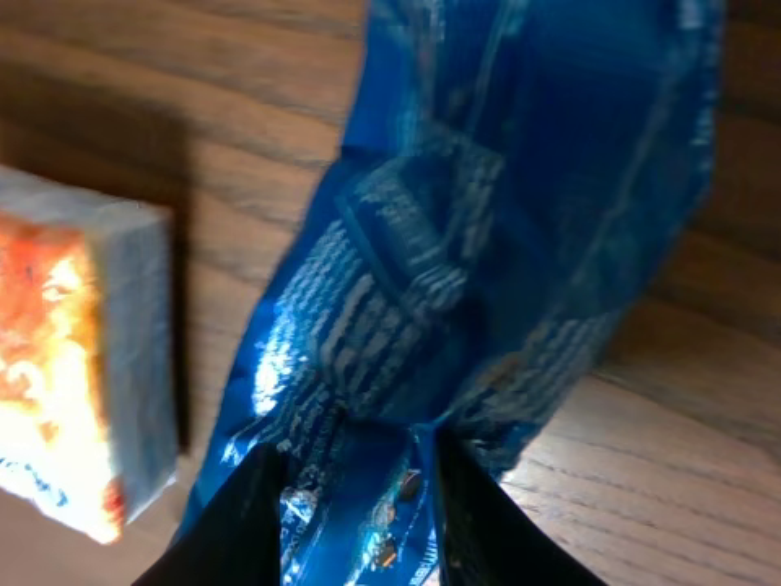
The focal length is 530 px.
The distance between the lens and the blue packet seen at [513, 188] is 8 centimeters.
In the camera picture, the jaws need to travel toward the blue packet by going up.
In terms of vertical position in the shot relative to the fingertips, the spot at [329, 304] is further up.
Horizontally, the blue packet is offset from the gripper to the right.
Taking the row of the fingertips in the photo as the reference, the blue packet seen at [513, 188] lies above it.
